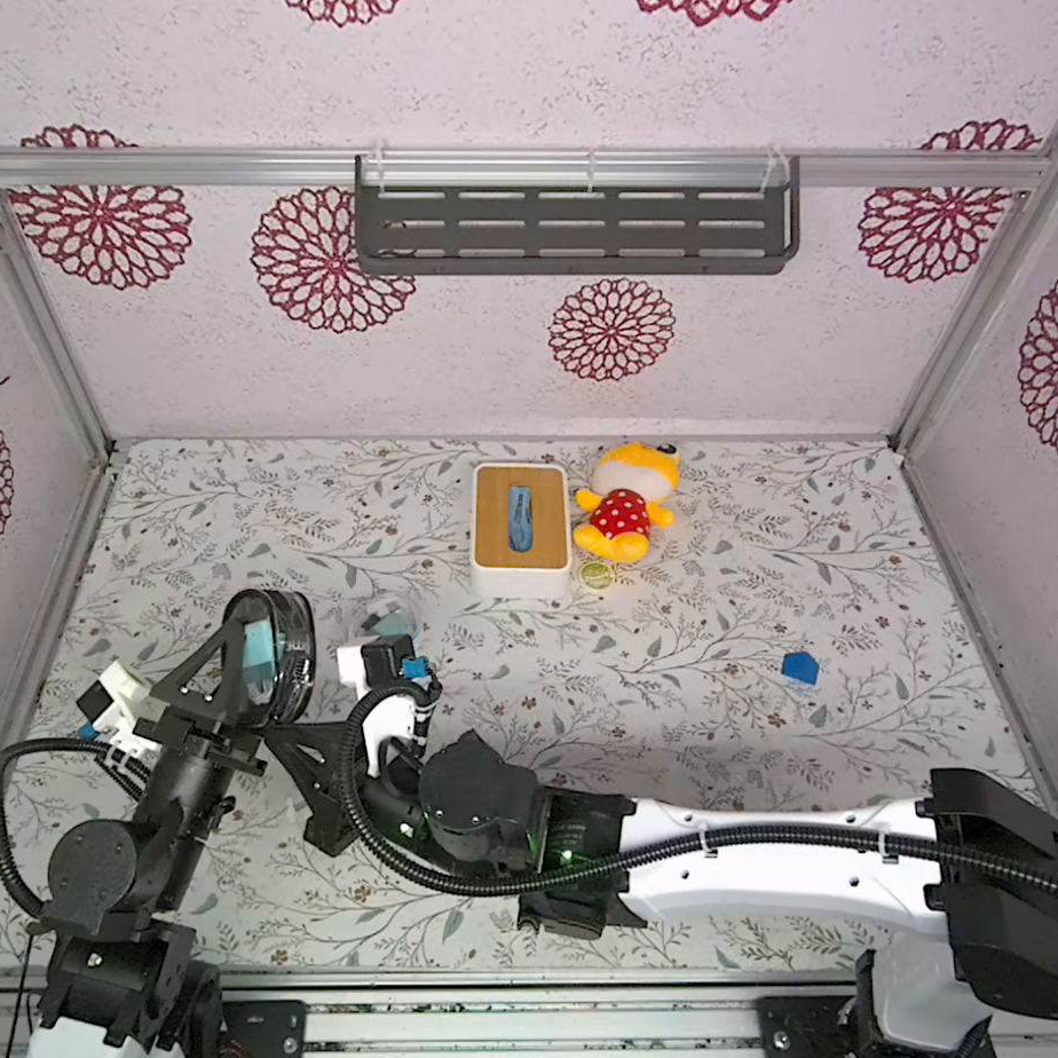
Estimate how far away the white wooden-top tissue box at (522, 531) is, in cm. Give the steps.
Physical span ≈ 12.8 cm
Opposite edges: (471, 531), (573, 531)
Span in the image = 573 − 471 = 102 px
Focal length ≈ 850 px
Depth = focal length × physical span ÷ span in the image = 850 × 12.8 ÷ 102 = 106.7 cm
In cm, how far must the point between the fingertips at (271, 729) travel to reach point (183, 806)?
8.1
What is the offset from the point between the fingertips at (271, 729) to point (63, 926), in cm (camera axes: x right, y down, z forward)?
-9.8, 8.9, -13.0
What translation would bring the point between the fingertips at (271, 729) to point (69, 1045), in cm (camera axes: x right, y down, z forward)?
-10.6, 17.7, -10.5
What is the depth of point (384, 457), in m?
1.22
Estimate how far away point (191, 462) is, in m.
1.22
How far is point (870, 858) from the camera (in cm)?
45.5
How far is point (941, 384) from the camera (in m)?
1.18
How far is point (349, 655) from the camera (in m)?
0.59
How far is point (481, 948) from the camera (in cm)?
81.0
